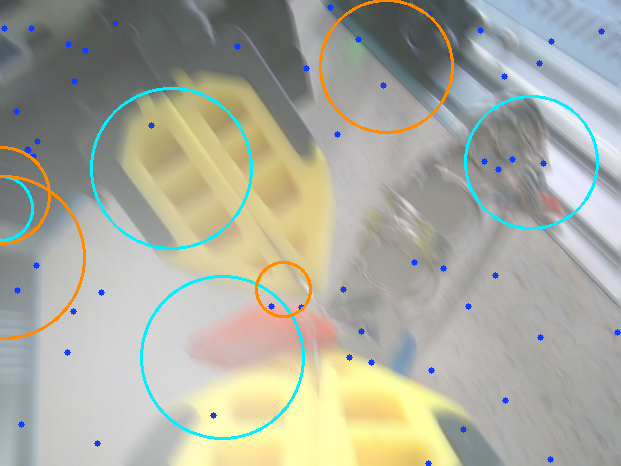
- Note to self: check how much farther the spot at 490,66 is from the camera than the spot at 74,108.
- Looks like 191 mm.
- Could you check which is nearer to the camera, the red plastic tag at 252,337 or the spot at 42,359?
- The red plastic tag at 252,337 is nearer the lens.
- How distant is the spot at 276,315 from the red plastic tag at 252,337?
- About 12 mm.
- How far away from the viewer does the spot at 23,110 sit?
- 97 mm from the camera.
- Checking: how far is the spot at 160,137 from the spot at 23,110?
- Straight line: 37 mm.
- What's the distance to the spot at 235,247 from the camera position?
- It's 96 mm away.
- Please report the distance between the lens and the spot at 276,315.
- Looks like 78 mm.
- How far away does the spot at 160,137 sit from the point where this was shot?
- Around 96 mm.
